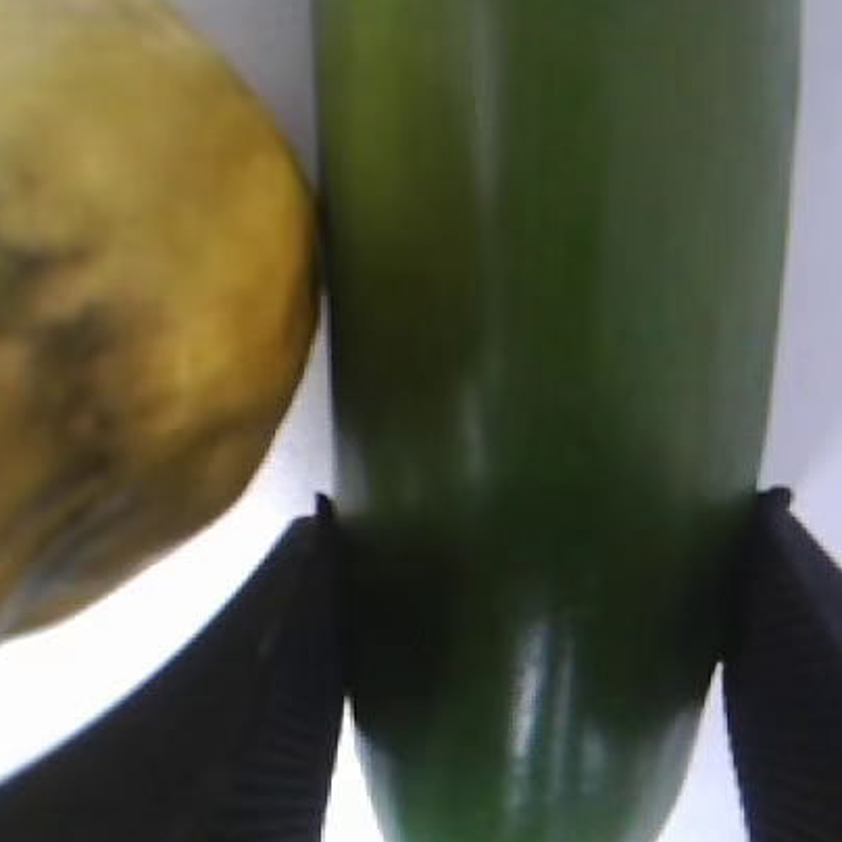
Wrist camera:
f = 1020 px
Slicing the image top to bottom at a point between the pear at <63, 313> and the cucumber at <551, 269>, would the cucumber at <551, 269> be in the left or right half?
right
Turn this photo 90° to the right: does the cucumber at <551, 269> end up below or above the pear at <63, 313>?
below
